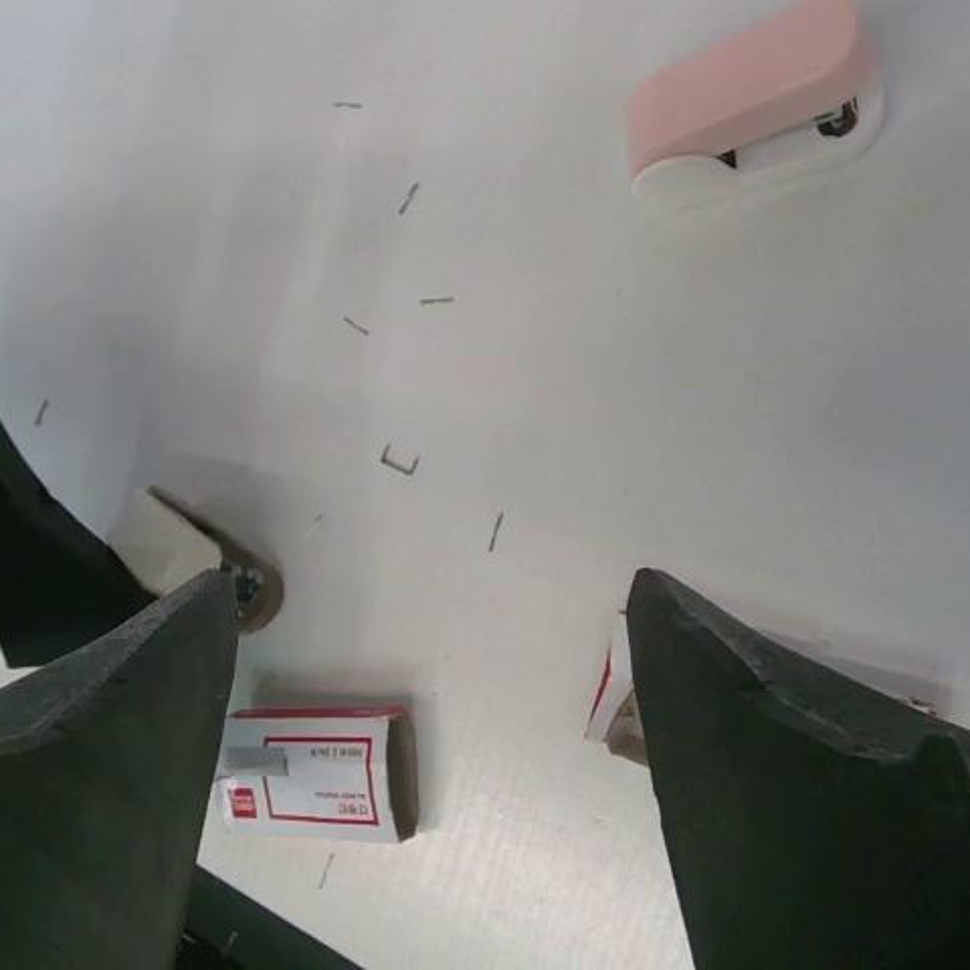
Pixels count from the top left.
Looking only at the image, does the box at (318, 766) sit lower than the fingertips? Yes
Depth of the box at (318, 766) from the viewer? About 26.7 centimeters
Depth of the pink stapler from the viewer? About 21.4 centimeters
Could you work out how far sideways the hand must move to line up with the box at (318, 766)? Left 3.6 centimeters
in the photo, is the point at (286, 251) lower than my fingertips No
